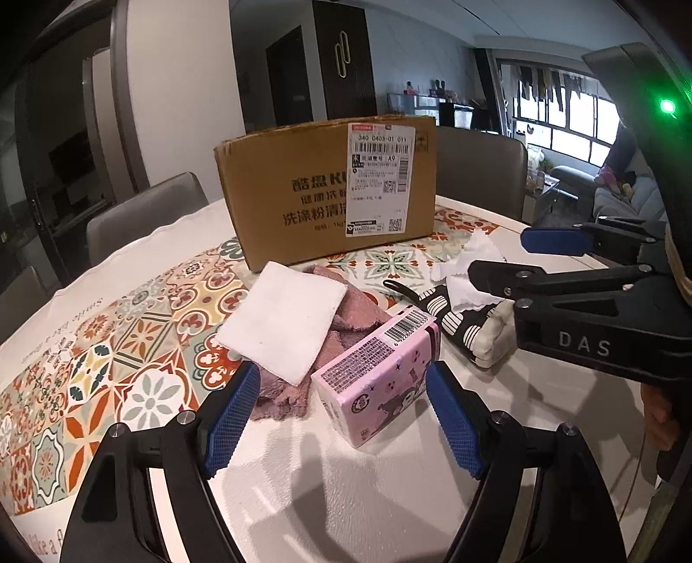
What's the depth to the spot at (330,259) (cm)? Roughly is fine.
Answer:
~30 centimetres
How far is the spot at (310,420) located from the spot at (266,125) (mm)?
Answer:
~3975 millimetres
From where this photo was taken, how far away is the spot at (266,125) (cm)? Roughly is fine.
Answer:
~309 centimetres
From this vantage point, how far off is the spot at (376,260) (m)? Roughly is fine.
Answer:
~0.29 metres
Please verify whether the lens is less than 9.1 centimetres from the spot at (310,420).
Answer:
No
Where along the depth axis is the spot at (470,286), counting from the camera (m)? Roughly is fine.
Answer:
~0.18 metres
